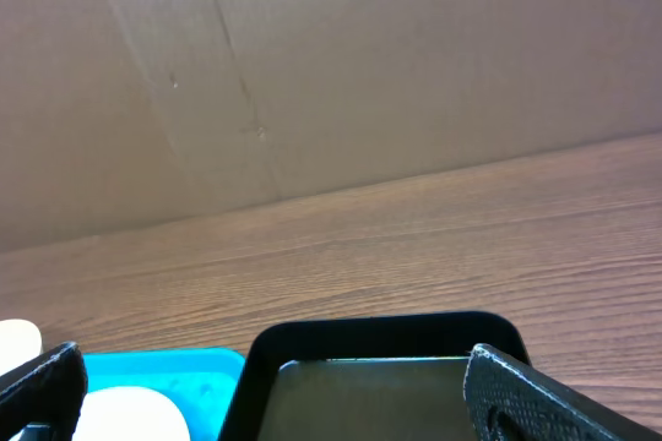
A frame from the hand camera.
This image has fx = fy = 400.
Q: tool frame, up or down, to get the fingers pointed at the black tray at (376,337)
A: down
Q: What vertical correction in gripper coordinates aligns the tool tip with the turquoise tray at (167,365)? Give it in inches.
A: 8.2 inches down
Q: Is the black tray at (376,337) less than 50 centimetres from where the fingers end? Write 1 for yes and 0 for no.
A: 1
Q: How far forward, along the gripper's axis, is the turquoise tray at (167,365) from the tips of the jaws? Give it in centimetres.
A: 20.9 centimetres
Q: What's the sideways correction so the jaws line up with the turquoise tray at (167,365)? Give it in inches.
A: 4.0 inches to the left
